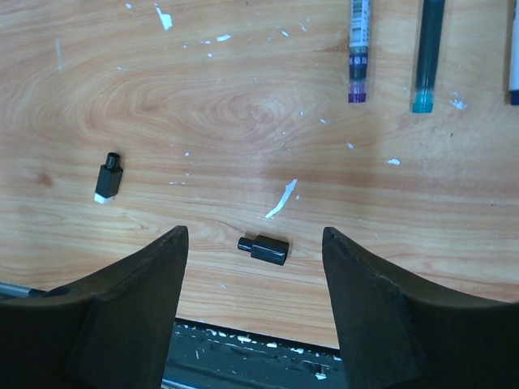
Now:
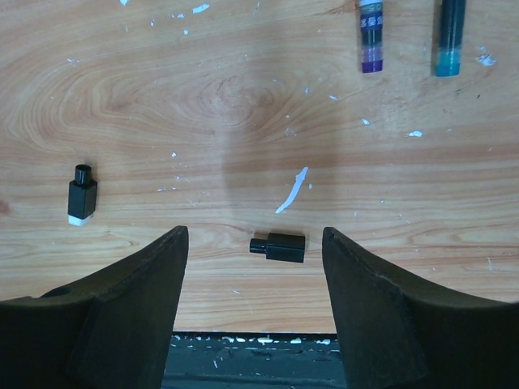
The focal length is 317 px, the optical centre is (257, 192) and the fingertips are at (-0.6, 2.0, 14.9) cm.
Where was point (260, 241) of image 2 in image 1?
[248, 241]
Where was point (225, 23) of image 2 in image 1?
[241, 51]
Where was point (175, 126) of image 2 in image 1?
[191, 130]
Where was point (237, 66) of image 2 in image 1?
[246, 86]
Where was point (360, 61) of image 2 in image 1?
[347, 92]
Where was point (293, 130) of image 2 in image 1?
[287, 145]
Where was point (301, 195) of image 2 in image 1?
[289, 204]
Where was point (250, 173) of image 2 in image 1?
[247, 178]
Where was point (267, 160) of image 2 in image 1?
[262, 169]
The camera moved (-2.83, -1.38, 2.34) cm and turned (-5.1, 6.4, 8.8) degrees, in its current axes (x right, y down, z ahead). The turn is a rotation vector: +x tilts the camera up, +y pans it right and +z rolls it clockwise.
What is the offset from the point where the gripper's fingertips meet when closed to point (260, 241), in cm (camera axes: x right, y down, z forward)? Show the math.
Same point in image 1: (248, 241)
Lens distortion: small
Corrected for the turn = (248, 241) rotated by (5.1, -6.4, -8.8) degrees = (218, 216)
Disparity in x = 218 - 260 = -42 px
Pixels from centre = 218 - 257 = -39 px
Depth = (focal length * move right - pixels from centre * move ahead) / disparity = (317 * (-2.83) - (-39) * 2.34) / (-42) = (-897.11 - (-91.26)) / (-42) = -805.85 / (-42) = 19.2 cm
Right of the camera = (x - centre x) * depth / focal length = (260 - 257) * 19.2 / 317 = 0.2 cm
Down from the camera = (y - centre y) * depth / focal length = (241 - 192) * 19.2 / 317 = 3.0 cm
From the fingertips = (right, down, depth) - fingertips = (0.2, 3.0, 19.2) - (-0.6, 2.0, 14.9) = (0.8, 1.0, 4.3) cm
Between the fingers? no
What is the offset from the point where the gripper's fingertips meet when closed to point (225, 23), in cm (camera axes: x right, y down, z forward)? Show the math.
Same point in image 1: (241, 51)
Lens distortion: small
Corrected for the turn = (241, 51) rotated by (5.1, -6.4, -8.8) degrees = (179, 20)
Disparity in x = 179 - 225 = -46 px
Pixels from centre = 179 - 257 = -78 px
Depth = (focal length * move right - pixels from centre * move ahead) / disparity = (317 * (-2.83) - (-78) * 2.34) / (-46) = (-897.11 - (-182.52)) / (-46) = -714.59 / (-46) = 15.5 cm
Right of the camera = (x - centre x) * depth / focal length = (225 - 257) * 15.5 / 317 = -1.6 cm
Down from the camera = (y - centre y) * depth / focal length = (23 - 192) * 15.5 / 317 = -8.3 cm
From the fingertips = (right, down, depth) - fingertips = (-1.6, -8.3, 15.5) - (-0.6, 2.0, 14.9) = (-1.0, -10.3, 0.6) cm
Between the fingers? no
